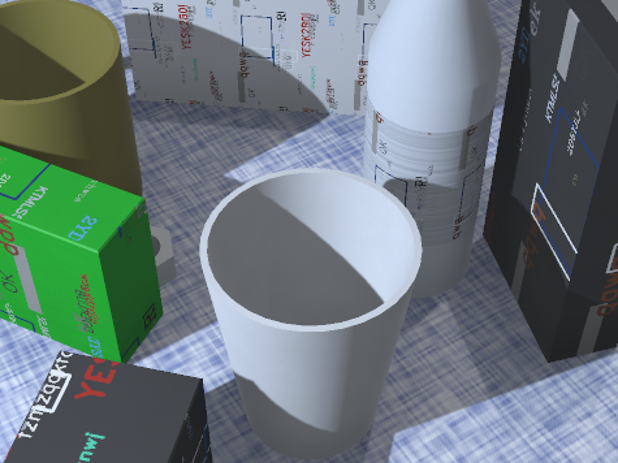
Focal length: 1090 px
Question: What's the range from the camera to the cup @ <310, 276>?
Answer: approx. 51.0 centimetres

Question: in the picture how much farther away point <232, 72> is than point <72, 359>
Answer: approx. 20.5 centimetres

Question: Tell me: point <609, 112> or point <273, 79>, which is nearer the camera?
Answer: point <609, 112>

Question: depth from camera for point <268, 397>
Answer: approx. 46.4 centimetres

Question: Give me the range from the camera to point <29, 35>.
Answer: approx. 58.7 centimetres

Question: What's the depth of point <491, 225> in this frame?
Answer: approx. 58.2 centimetres

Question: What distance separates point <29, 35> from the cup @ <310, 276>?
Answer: approx. 20.9 centimetres

